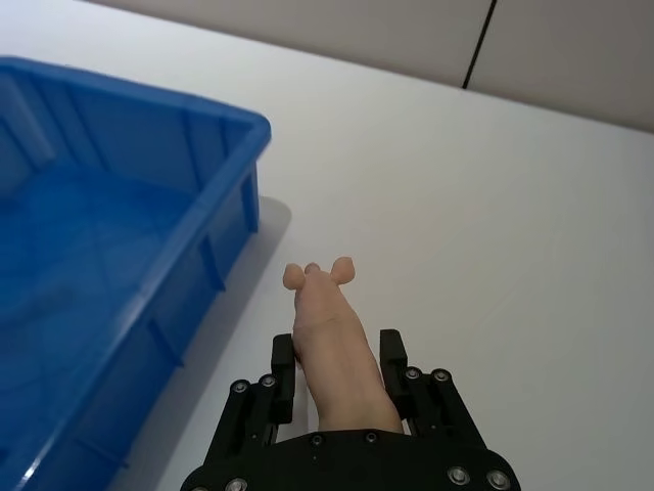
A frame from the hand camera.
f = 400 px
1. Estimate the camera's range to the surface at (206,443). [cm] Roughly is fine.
About 18 cm.
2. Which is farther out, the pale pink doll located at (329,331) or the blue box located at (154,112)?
The blue box.
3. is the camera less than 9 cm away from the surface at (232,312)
No.
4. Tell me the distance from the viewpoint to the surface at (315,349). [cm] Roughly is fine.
About 15 cm.
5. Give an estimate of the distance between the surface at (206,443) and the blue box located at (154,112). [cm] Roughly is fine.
About 18 cm.
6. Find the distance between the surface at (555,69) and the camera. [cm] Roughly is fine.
About 37 cm.
